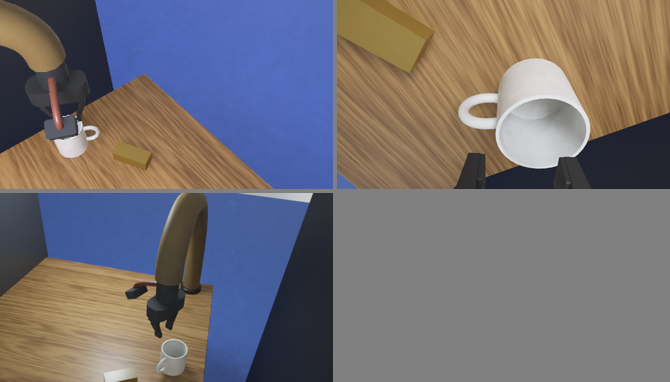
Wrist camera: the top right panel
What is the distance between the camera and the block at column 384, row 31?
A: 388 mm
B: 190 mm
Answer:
B
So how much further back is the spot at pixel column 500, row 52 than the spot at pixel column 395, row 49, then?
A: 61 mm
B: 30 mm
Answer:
B
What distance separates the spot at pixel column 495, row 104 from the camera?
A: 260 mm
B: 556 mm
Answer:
A
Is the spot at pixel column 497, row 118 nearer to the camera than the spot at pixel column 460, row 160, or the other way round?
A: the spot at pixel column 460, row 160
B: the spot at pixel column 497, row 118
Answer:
B
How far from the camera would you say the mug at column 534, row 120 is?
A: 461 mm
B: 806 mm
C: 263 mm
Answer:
C
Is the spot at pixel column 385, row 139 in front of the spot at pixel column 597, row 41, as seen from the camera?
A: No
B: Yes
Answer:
A
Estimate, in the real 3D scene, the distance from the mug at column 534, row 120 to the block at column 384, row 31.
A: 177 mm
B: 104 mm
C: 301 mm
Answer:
A
